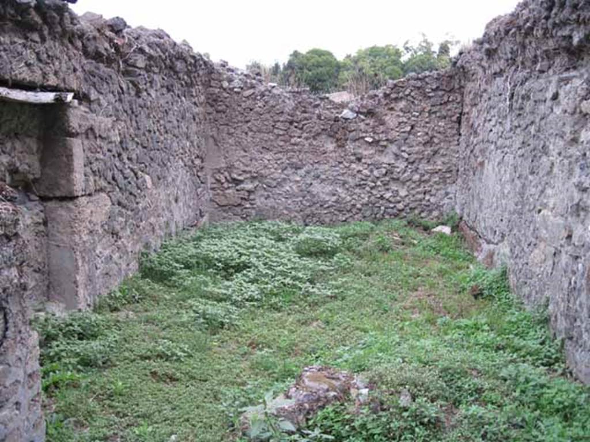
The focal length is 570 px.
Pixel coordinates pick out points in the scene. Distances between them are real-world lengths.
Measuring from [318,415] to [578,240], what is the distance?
83.3 inches

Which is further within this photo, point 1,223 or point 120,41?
point 120,41

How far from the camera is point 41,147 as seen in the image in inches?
185

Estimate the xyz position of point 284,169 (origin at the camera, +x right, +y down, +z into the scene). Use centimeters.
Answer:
(-18, -85, 948)

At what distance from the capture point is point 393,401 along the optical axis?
315 centimetres

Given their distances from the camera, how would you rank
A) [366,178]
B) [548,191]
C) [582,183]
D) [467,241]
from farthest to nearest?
[366,178], [467,241], [548,191], [582,183]

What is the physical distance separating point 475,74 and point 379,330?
4.80 m

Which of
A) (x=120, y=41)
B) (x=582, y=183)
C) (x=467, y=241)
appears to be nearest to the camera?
(x=582, y=183)

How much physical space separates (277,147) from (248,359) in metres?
5.62

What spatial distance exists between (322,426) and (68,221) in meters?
2.87

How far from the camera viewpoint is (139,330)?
15.2 feet

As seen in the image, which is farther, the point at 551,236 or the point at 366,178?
the point at 366,178

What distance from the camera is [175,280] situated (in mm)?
5980

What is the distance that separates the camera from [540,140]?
4.93 m

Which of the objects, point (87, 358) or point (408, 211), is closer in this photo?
point (87, 358)

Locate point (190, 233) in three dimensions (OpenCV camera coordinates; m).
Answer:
(-1.46, 0.17, 8.02)

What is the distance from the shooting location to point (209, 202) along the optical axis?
30.9ft

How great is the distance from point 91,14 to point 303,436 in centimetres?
466

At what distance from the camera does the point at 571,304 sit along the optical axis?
3846 mm

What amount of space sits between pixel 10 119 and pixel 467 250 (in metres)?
5.68

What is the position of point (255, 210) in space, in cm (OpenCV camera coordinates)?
(-65, -17, 951)

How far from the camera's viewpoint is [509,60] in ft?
19.8

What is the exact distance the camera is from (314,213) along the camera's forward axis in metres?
9.52
